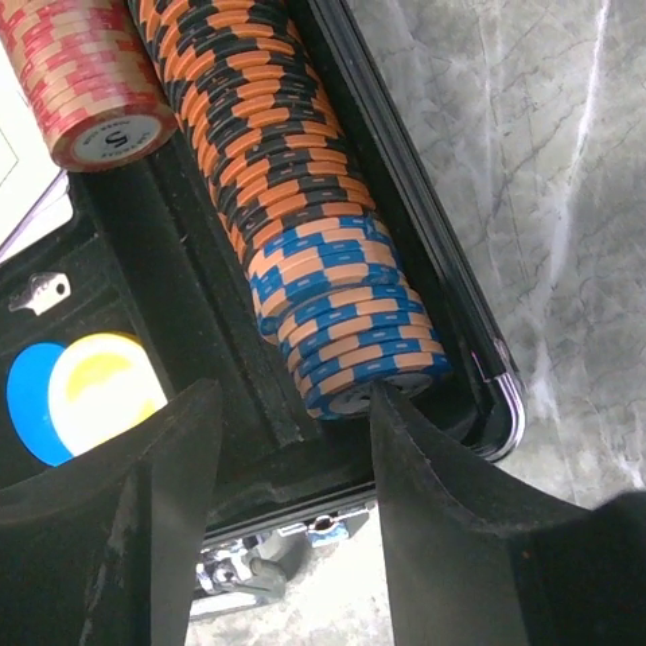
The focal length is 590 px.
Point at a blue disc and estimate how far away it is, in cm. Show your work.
Location: (30, 373)
Edges: (33, 345), (42, 460)
Apparent size = √((42 − 33)² + (460 − 345)²) = 115 px
Physical size ≈ 4.6 cm
Depth = focal length × physical size / apparent size = 590 × 4.6 / 115 = 23.6 cm
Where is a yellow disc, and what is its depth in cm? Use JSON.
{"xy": [105, 390], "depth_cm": 19.9}
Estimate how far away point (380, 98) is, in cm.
13.7
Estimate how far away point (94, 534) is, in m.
0.068
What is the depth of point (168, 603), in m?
0.101
